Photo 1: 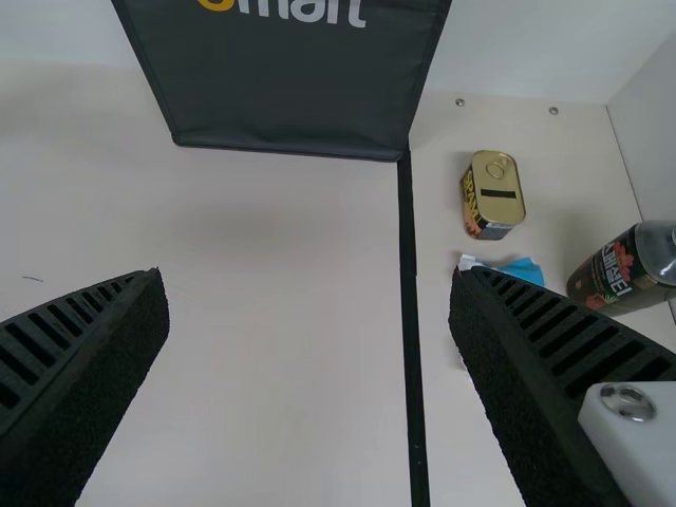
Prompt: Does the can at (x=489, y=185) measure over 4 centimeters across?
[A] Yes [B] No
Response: [A] Yes

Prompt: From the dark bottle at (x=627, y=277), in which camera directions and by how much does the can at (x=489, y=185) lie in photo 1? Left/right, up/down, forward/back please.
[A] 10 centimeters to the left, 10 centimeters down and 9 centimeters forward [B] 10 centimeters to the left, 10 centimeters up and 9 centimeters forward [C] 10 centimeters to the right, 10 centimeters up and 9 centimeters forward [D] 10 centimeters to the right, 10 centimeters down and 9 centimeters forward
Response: [B] 10 centimeters to the left, 10 centimeters up and 9 centimeters forward

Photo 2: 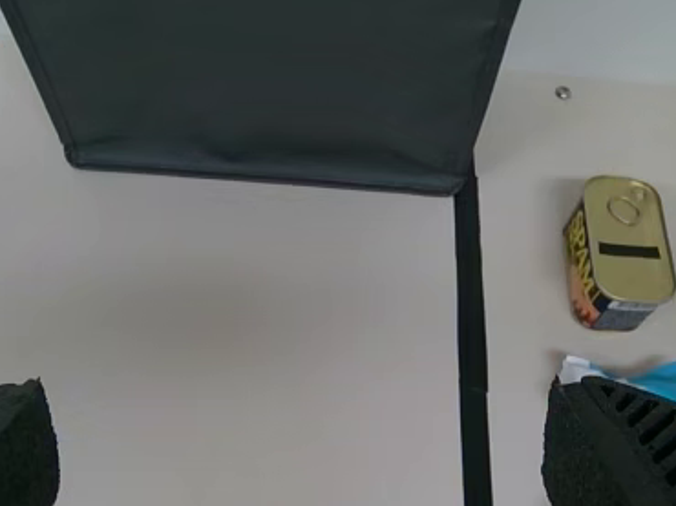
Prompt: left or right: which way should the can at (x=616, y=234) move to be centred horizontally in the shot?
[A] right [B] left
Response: [B] left

